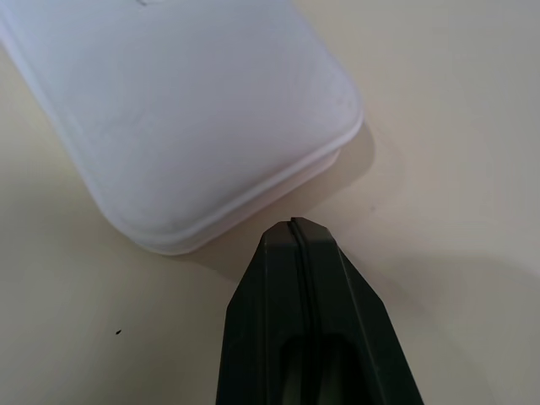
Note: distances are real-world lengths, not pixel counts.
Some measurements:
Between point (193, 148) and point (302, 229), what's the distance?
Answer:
Approx. 1.3 in.
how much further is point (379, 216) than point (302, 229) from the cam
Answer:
Approx. 1.5 in.
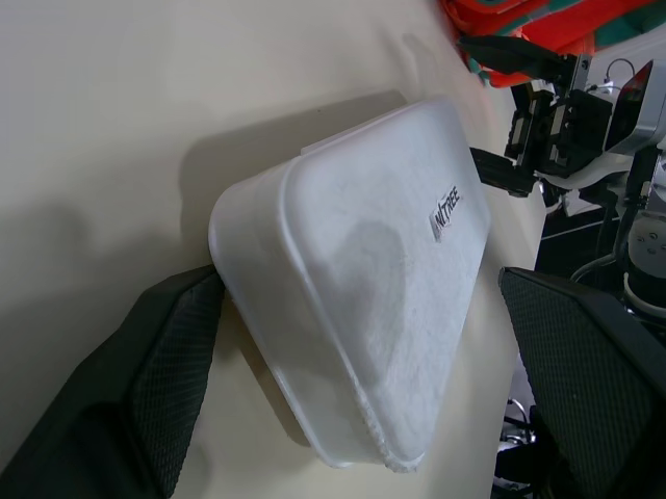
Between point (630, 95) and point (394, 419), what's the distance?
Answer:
Approx. 8.5 in.
